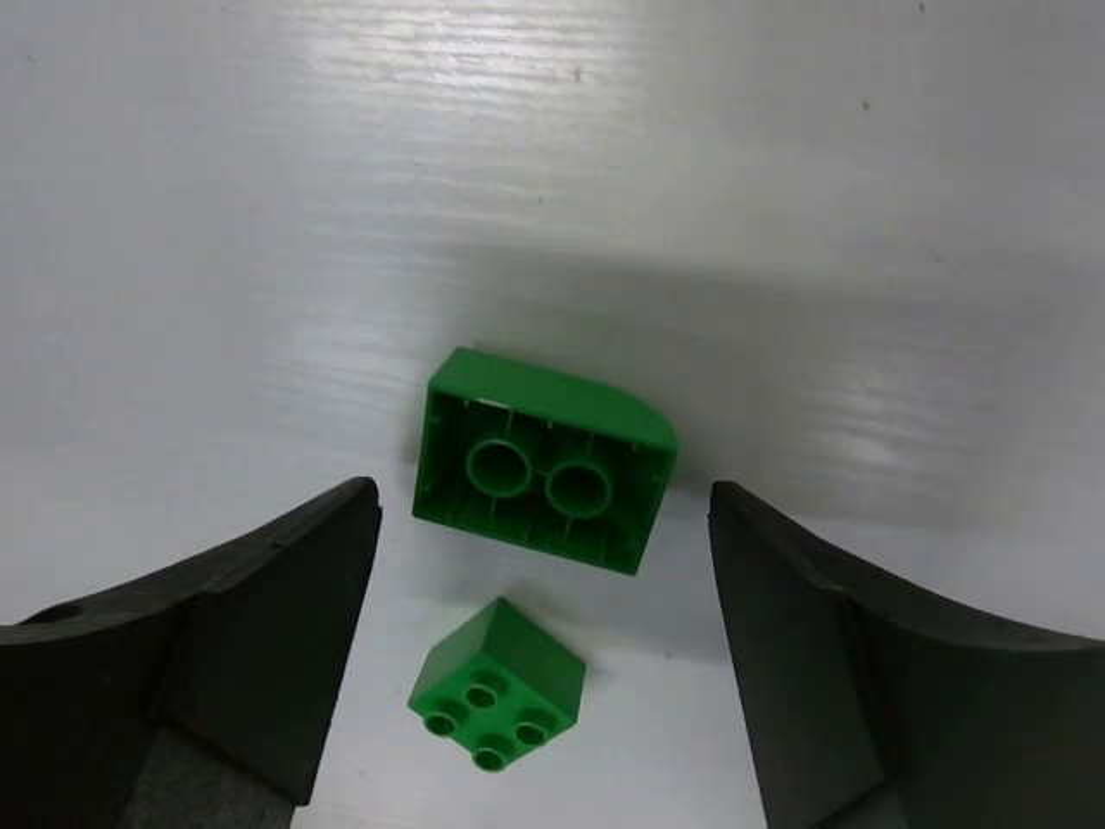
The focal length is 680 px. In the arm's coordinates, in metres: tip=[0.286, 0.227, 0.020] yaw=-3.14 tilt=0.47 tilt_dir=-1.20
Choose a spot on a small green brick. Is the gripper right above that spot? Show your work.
Small green brick: pixel (501, 686)
Going straight down, the gripper lands at: (541, 496)
Error right in the picture ≈ -0.008 m
Error up in the picture ≈ -0.047 m
Picture right, in the arm's axes = (cos(yaw), sin(yaw)) = (cos(-3.14), sin(-3.14)) = (-1.000, -0.002)
Picture up, in the arm's axes = (-sin(yaw), cos(yaw)) = (0.002, -1.000)
Move = error right · picture right + error up · picture up = -0.008 · (-1.000, -0.002) + (-0.047) · (0.002, -1.000) = (0.008, 0.047) m
Goal = tip + move = (0.286, 0.227) + (0.008, 0.047) = (0.294, 0.274) m
Length of the move = √(0.008² + 0.047²) = 0.048 m
Lined up (within 0.02 m)? 0.048 ≥ 0.02, so no
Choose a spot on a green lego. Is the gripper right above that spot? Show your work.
Green lego: pixel (543, 458)
Going straight down, the gripper lands at: (541, 496)
Error right in the picture ≈ 0.003 m
Error up in the picture ≈ 0.016 m
Picture right, in the arm's axes = (cos(yaw), sin(yaw)) = (cos(-3.14), sin(-3.14)) = (-1.000, -0.002)
Picture up, in the arm's axes = (-sin(yaw), cos(yaw)) = (0.002, -1.000)
Move = error right · picture right + error up · picture up = 0.003 · (-1.000, -0.002) + 0.016 · (0.002, -1.000) = (-0.003, -0.016) m
Goal = tip + move = (0.286, 0.227) + (-0.003, -0.016) = (0.283, 0.211) m
Length of the move = √((-0.003)² + (-0.016)²) = 0.016 m
Lined up (within 0.02 m)? 0.016 < 0.02, so yes
